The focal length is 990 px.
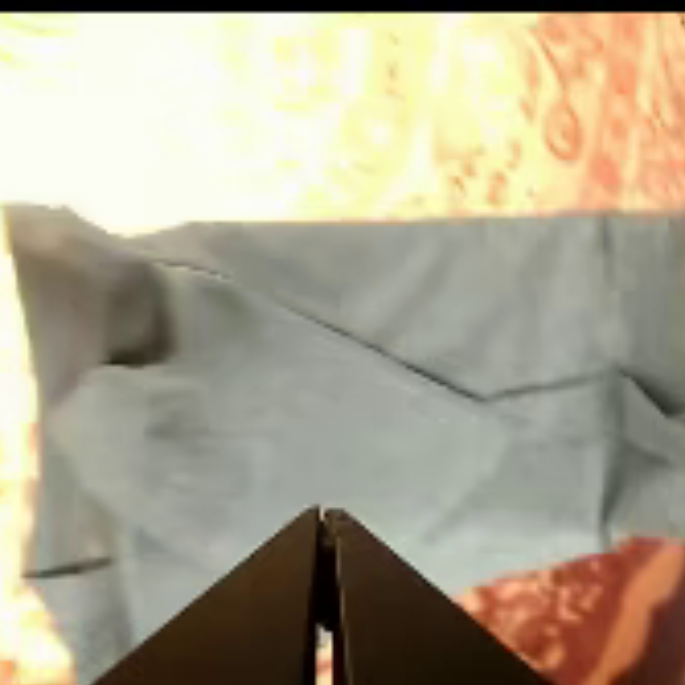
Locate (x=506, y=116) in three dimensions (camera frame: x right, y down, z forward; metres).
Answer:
(0.088, -0.121, 0.535)

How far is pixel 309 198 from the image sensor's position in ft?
1.53

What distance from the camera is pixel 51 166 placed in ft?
1.30

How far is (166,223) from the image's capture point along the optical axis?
42.6cm

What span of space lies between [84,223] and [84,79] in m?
0.06

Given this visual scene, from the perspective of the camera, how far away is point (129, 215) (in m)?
0.42

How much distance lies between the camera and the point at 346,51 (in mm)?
475

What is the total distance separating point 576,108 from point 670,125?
82mm

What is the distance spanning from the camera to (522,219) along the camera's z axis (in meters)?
0.55

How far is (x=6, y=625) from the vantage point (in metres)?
0.39

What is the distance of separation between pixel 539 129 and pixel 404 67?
97 millimetres

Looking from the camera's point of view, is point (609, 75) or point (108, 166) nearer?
point (108, 166)

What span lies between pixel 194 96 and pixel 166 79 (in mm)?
15

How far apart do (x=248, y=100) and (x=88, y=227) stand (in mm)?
96

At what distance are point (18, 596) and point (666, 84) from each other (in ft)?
1.54

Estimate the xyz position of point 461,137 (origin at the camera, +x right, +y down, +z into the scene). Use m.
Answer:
(0.062, -0.107, 0.518)

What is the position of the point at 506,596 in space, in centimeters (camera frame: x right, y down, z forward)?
(9.3, 14.4, 55.8)

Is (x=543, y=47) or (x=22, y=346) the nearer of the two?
(x=22, y=346)

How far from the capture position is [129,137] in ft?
1.36

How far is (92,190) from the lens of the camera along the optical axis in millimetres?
406

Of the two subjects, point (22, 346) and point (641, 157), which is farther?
point (641, 157)
